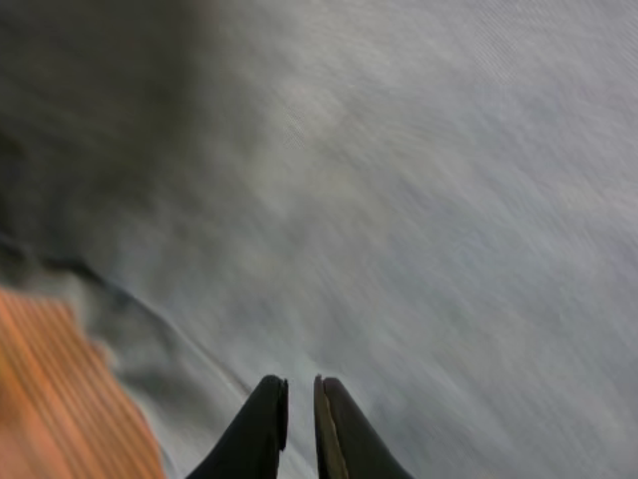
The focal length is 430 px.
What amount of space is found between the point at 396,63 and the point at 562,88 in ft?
0.151

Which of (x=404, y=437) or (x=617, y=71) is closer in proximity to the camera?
(x=617, y=71)

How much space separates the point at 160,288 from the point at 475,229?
0.122 m

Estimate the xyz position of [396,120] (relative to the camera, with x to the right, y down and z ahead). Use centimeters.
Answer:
(2.4, -3.7, 13.3)

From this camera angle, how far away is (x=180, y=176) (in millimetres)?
166

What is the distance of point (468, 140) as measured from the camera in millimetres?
126

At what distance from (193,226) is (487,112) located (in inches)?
4.33

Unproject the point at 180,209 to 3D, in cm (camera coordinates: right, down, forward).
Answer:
(-5.5, -1.2, 16.8)

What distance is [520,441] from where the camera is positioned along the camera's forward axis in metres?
0.128

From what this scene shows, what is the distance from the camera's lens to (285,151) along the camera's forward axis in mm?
148

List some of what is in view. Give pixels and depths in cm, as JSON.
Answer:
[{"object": "blurred denim", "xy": [477, 200], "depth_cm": 12.7}]

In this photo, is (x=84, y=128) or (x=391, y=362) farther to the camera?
(x=84, y=128)

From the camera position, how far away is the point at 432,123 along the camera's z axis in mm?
130

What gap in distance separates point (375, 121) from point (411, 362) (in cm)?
7.7

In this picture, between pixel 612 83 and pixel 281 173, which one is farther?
pixel 281 173

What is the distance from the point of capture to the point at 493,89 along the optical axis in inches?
4.82

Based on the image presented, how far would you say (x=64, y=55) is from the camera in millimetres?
181

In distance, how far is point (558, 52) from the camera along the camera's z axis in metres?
0.116
